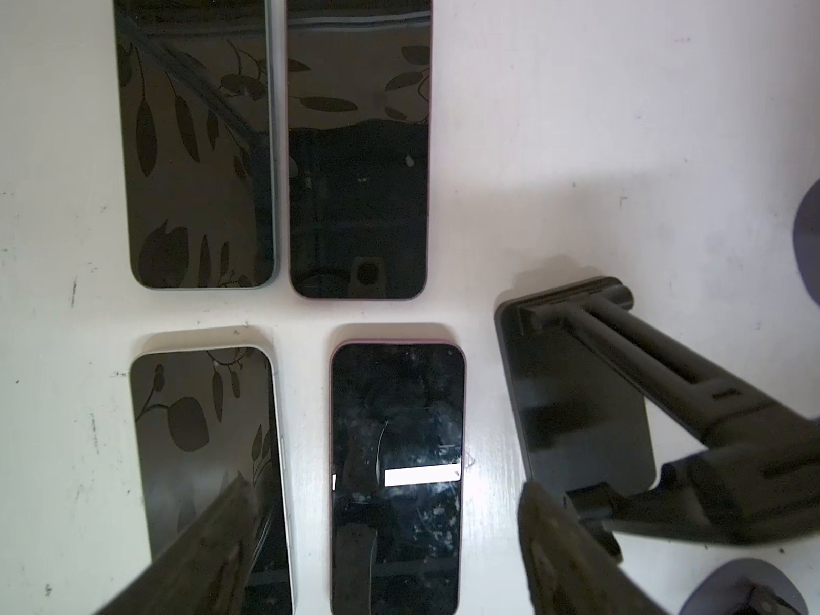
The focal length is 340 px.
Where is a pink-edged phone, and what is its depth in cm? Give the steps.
Location: (396, 469)
Edge pixels: (331, 477), (460, 477)
Size in the image = 460 - 331 = 129 px
Physical size: about 7.0 cm
Distance from the camera = focal length * physical size / size in the image = 340 * 7.0 / 129 = 18.4 cm
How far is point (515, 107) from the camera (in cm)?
18.2
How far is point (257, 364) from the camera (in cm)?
17.4
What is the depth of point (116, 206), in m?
0.173
